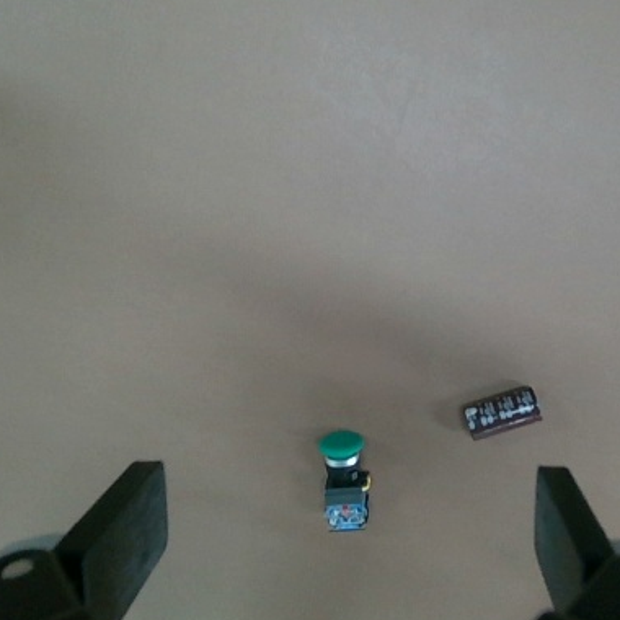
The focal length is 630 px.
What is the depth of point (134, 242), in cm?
54.2
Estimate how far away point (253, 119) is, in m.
0.529
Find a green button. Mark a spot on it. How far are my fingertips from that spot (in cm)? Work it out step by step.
Where the fingertips would meet: pixel (357, 482), depth ≈ 16.4 cm
Green button: pixel (341, 444), depth ≈ 53.5 cm
Ahead = object depth - fingertip depth = 53.5 - 16.4 = 37.1 cm
Right of the fingertips ≈ -3.8 cm
Down from the fingertips ≈ 10.4 cm
Straight-line distance = sqrt(ahead^2 + right^2 + down^2) = sqrt(37.1^2 + (-3.8)^2 + 10.4^2) = 38.7 cm
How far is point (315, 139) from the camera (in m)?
0.530
